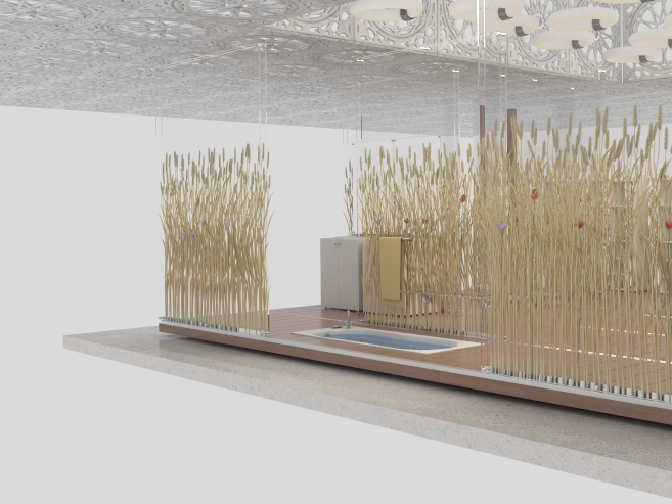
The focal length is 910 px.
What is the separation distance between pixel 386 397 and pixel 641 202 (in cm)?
218

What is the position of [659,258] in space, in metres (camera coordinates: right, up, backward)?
(1.84, -0.03, -5.15)

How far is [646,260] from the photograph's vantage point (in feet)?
17.1

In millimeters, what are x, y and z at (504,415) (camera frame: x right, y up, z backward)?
(1046, -1012, -5656)

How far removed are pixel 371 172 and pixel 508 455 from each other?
409 centimetres

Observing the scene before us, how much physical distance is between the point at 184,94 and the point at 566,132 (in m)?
4.49

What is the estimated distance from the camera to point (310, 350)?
299 inches

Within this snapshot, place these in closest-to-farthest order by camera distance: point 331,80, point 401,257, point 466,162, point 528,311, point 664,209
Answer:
point 664,209
point 528,311
point 466,162
point 401,257
point 331,80

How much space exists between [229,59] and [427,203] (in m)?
2.25

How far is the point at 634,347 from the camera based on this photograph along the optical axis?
5296mm

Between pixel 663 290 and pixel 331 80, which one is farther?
pixel 331 80

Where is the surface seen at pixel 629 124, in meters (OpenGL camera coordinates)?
(1.71, 0.75, -5.25)

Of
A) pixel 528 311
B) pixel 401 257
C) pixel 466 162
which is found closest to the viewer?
pixel 528 311

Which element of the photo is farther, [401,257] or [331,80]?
[331,80]

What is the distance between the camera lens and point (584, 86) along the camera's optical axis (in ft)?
17.9

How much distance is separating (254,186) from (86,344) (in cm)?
258

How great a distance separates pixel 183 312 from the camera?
9.04 metres

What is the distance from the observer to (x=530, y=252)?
5828 millimetres

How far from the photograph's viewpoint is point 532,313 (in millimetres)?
5836

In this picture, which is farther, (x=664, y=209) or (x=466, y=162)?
(x=466, y=162)

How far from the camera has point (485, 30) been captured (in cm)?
603

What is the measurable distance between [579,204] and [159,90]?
17.0 ft

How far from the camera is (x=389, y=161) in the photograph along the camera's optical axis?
8544 mm
